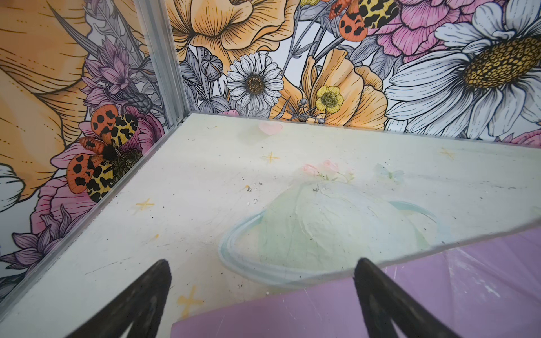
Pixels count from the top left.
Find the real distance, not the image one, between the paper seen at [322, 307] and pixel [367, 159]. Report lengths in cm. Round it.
approx. 24 centimetres
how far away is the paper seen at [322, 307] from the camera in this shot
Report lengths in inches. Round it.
approx. 7 inches
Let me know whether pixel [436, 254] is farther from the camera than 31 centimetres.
no
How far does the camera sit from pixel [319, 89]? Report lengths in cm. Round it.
approx. 42 centimetres
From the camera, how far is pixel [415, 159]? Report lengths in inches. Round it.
approx. 13 inches
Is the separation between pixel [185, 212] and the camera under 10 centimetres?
no
